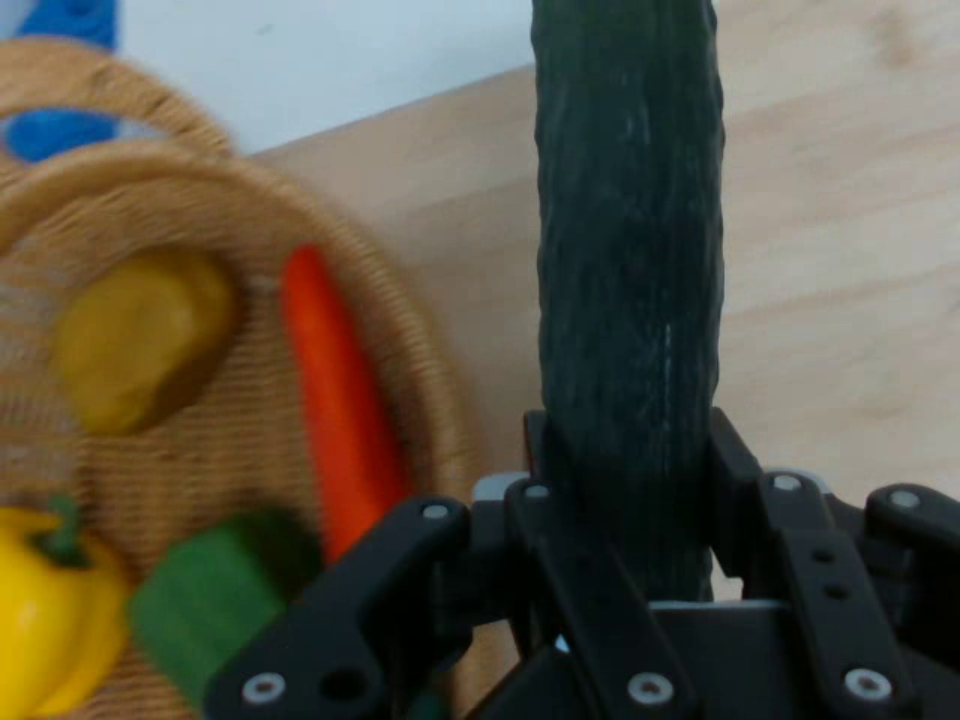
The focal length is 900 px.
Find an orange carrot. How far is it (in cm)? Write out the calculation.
Pixel: (338, 399)
Opposite edges: (304, 407), (382, 394)
Apparent span = √((382 - 304)² + (407 - 394)²) = 79 px
Physical span ≈ 3.0 cm
Distance from the camera = focal length · physical span / apparent span = 900 · 3.0 / 79 = 34.2 cm
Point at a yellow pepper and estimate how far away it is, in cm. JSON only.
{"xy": [47, 615], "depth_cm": 35.3}
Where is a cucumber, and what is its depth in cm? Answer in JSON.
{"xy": [630, 272], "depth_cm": 16.0}
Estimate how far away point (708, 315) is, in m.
0.167
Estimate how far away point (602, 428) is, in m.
0.167
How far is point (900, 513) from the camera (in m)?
0.144
